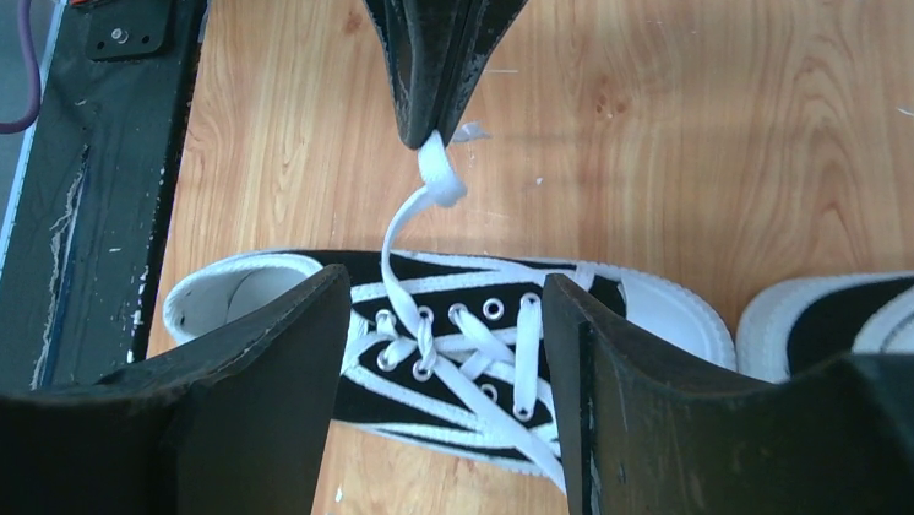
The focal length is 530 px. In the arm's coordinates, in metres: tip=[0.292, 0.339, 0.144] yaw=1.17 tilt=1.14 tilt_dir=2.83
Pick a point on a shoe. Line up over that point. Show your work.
Shoe: at (475, 293)
Going straight down, the gripper lands at: (487, 304)
Error right in the image ≈ -0.005 m
Error up in the image ≈ 0.004 m
Image right, in the arm's axes = (cos(yaw), sin(yaw)) = (cos(1.17), sin(1.17)) = (0.390, 0.921)
Image up, in the arm's axes = (-sin(yaw), cos(yaw)) = (-0.921, 0.390)
Move = error right × image right + error up × image up = -0.005 × (0.390, 0.921) + 0.004 × (-0.921, 0.390) = (-0.006, -0.003) m
New position = tip + move = (0.292, 0.339) + (-0.006, -0.003) = (0.286, 0.336) m
Length of the move = √((-0.006)² + (-0.003)²) = 0.007 m
Already lined up (within 0.02 m)? 0.007 < 0.02, so yes
